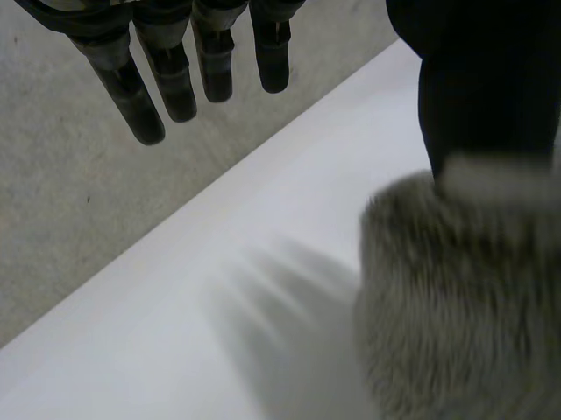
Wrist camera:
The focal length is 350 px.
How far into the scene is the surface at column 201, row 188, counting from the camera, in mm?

610 mm

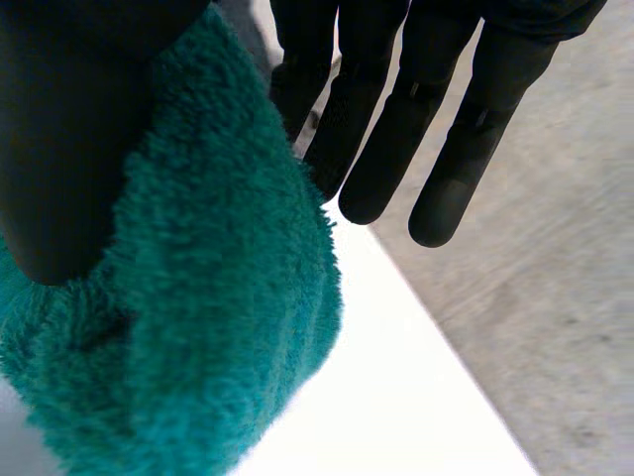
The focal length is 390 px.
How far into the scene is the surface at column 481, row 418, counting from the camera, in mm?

452 mm

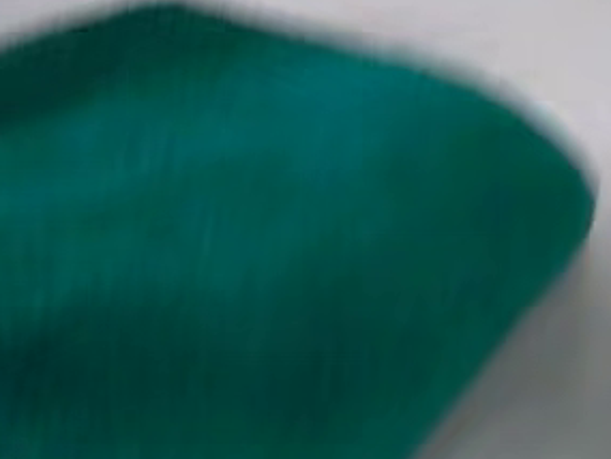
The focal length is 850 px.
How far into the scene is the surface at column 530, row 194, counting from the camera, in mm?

235 mm

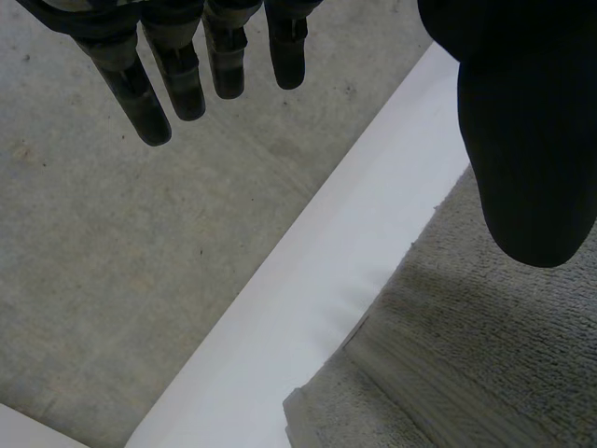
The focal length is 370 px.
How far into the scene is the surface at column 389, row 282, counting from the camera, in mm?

303 mm

